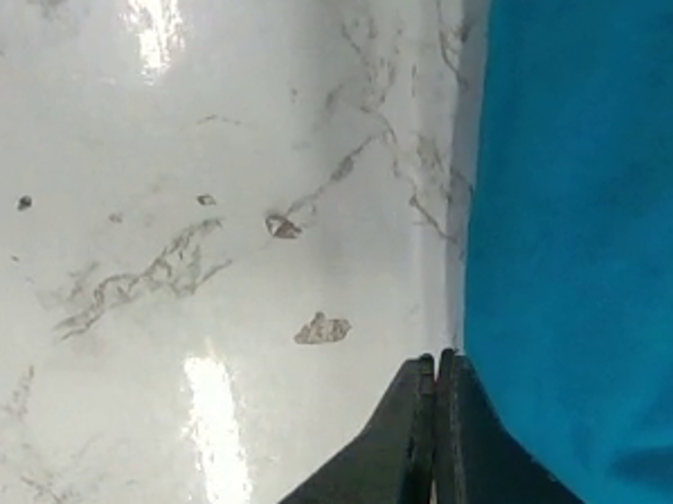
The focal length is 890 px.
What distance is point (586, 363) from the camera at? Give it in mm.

Somewhere near 175 millimeters.

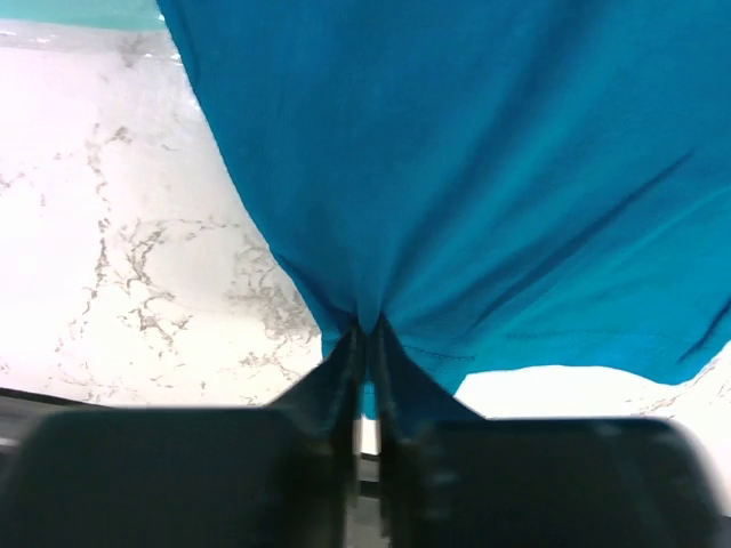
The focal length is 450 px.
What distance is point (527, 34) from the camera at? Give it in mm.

Somewhere near 94 millimeters.

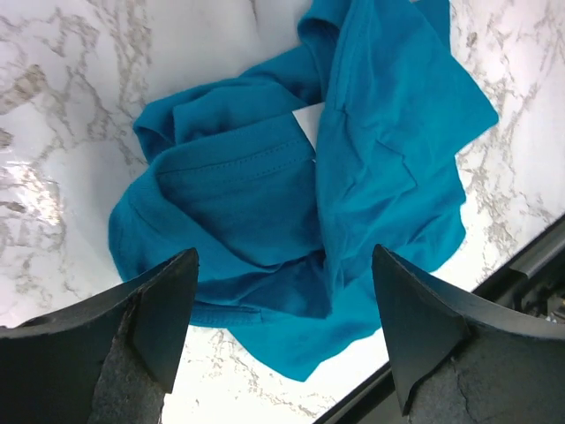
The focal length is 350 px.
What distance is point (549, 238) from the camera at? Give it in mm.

Somewhere near 384 millimeters.

